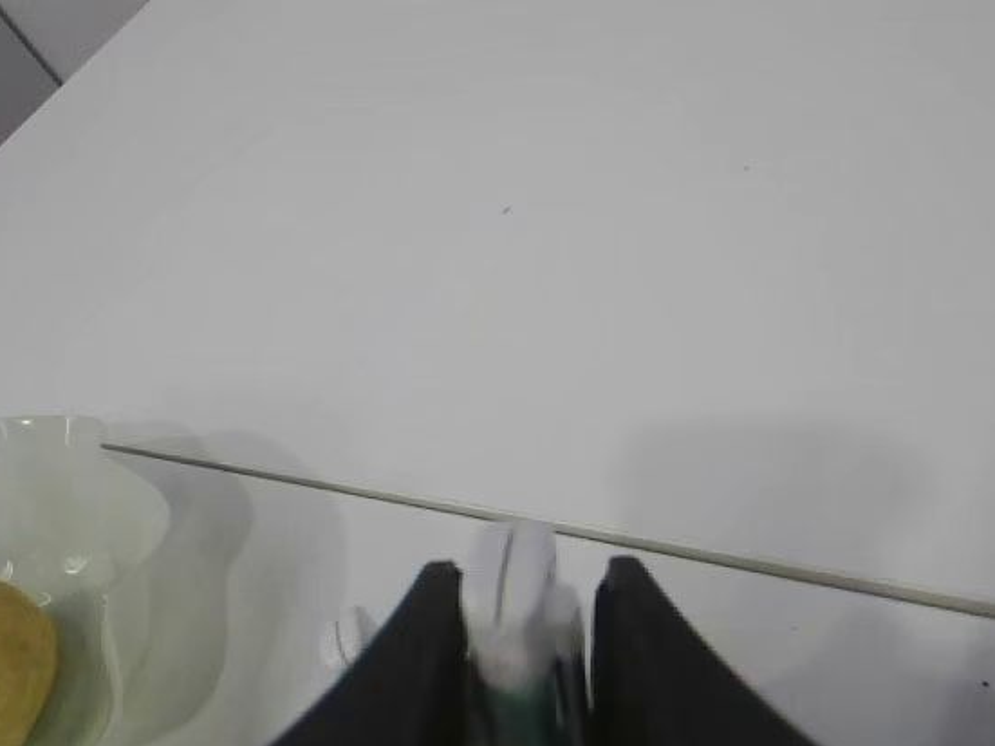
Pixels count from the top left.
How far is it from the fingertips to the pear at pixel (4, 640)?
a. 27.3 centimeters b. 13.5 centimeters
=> a.
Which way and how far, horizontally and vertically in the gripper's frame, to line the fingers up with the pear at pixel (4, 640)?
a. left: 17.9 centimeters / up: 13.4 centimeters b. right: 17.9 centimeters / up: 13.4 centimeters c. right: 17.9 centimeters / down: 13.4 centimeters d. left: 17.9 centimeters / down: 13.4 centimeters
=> d.
